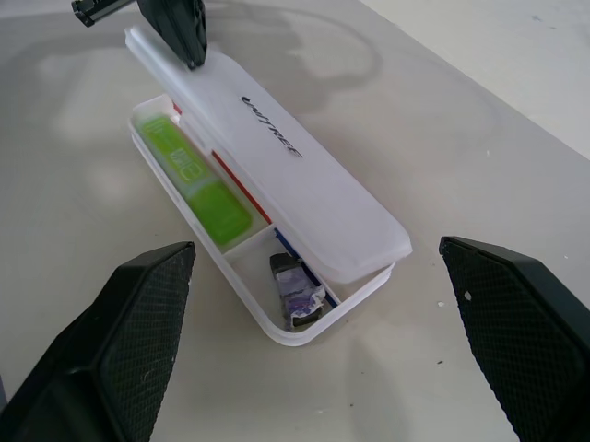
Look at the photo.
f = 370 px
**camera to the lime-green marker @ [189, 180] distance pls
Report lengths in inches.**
9.3 in

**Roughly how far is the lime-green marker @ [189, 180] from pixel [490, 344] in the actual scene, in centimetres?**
19.9 cm

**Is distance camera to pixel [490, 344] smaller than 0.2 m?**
yes

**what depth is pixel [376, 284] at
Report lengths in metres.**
0.203 m

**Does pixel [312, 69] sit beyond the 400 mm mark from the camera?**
no

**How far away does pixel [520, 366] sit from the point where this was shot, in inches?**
2.7 in

